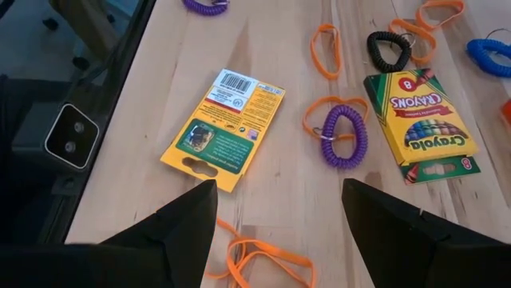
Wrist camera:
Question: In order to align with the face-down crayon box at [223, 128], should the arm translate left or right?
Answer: I'm going with left.

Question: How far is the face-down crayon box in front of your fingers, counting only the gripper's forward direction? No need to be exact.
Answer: Approx. 0.13 m.

